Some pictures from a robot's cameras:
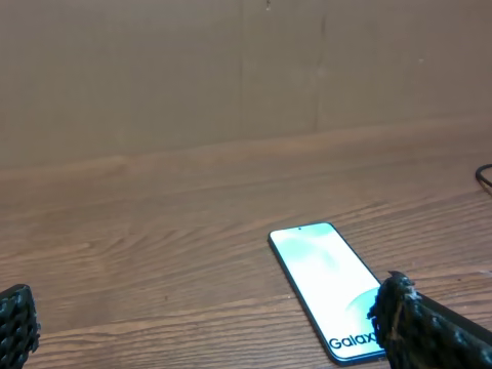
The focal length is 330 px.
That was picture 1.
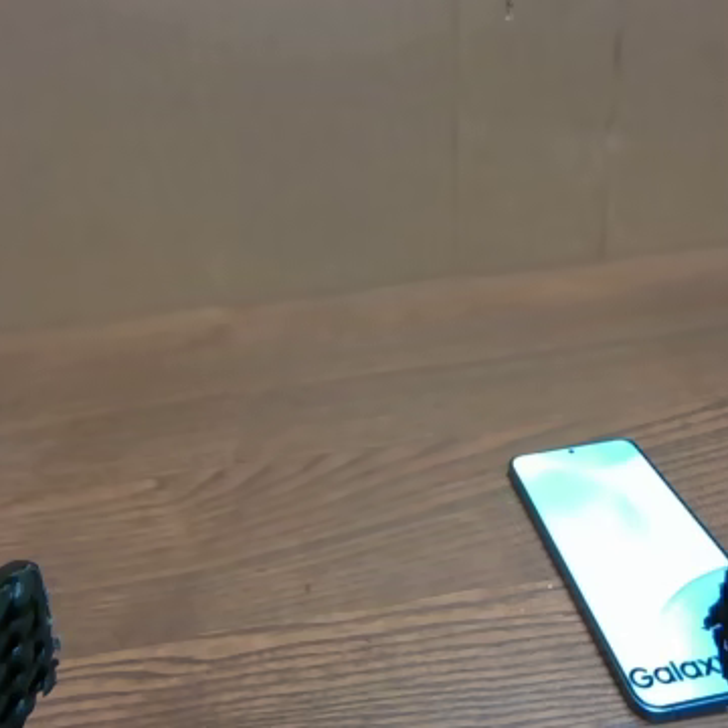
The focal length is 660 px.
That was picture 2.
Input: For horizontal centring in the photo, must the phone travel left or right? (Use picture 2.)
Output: left
